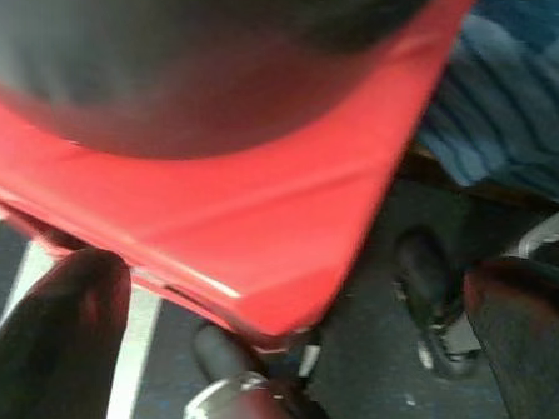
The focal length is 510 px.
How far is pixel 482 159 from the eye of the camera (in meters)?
0.59

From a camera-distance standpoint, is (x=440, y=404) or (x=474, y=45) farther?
(x=440, y=404)

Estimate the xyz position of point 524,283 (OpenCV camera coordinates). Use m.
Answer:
(0.040, 0.012, 0.084)

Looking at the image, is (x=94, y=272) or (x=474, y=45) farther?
(x=474, y=45)

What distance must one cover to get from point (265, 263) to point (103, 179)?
3.35 inches

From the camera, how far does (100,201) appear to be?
0.23 metres

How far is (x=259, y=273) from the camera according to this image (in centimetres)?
23.0

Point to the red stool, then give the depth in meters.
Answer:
(223, 222), 0.232 meters

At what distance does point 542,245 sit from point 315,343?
0.35 metres

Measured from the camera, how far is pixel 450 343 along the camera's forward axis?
2.011ft

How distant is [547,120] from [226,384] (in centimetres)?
35.8

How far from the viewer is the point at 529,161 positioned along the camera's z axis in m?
0.54

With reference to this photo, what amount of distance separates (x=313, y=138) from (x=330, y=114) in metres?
0.01

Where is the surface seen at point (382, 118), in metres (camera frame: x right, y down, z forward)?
(0.049, -0.045, 0.249)

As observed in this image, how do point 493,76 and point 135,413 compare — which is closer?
point 493,76

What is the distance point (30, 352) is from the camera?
6.3 centimetres

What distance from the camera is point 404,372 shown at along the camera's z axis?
675mm

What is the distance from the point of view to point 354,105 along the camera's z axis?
9.77 inches
